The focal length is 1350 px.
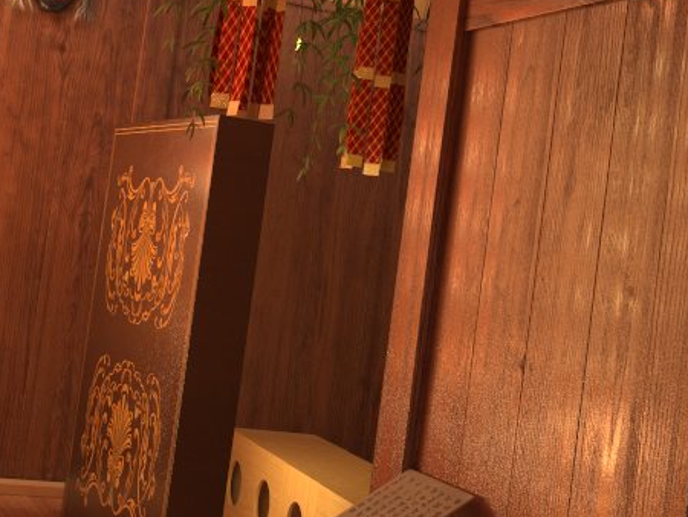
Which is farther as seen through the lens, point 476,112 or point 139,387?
point 139,387

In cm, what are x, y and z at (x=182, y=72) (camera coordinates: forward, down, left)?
(491, -68, 59)

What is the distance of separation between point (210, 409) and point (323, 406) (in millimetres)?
1952

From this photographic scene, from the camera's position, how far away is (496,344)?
2405 mm

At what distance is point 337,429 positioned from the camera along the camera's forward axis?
523 centimetres

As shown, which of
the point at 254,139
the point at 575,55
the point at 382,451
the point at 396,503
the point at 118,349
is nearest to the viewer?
the point at 575,55

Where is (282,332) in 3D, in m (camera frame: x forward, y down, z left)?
(5.12, 0.28, 0.24)

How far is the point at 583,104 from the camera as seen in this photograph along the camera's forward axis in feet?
7.34

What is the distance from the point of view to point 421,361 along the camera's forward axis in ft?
8.61

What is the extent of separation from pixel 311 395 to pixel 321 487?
4.89ft

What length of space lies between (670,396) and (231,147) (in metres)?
1.58

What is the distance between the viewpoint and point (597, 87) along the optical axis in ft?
7.25

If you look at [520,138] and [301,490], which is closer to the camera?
[520,138]

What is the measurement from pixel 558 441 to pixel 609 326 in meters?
0.22

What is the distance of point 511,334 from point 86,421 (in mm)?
1829

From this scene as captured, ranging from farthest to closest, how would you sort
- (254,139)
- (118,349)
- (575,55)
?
(118,349), (254,139), (575,55)

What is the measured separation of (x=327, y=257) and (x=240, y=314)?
1.89m

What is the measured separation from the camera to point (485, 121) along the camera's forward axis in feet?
8.30

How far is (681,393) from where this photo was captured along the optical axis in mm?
1921

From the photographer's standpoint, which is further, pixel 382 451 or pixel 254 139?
pixel 254 139

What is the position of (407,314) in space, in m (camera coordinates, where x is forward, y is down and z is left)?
(2.67, 0.11, -0.12)

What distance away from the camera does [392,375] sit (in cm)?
270

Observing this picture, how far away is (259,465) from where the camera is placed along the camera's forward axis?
14.0 ft
